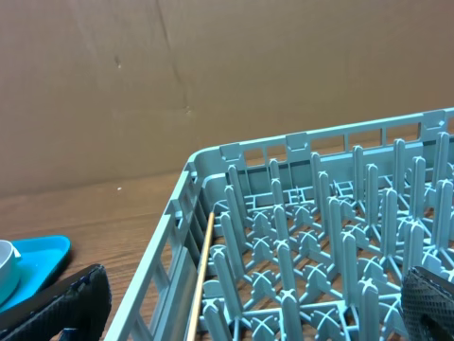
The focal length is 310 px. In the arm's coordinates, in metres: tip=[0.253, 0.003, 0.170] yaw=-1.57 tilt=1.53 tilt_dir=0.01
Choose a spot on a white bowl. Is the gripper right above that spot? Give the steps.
White bowl: pixel (4, 277)
Spot straight below the gripper: below the image
Offset right in the image ≈ -0.336 m
Offset up in the image ≈ 0.196 m
Image right, in the arm's axes = (cos(yaw), sin(yaw)) = (cos(-1.57), sin(-1.57)) = (0.001, -1.000)
Image up, in the arm's axes = (-sin(yaw), cos(yaw)) = (1.000, 0.001)
Move = offset right · image right + offset up · image up = -0.336 · (0.001, -1.000) + 0.196 · (1.000, 0.001) = (0.196, 0.336) m
Target = tip + move = (0.253, 0.003) + (0.196, 0.336) = (0.449, 0.339) m
Length of the move = √(0.196² + 0.336²) = 0.389 m
Lined up (within 0.02 m)? 0.389 ≥ 0.02, so no
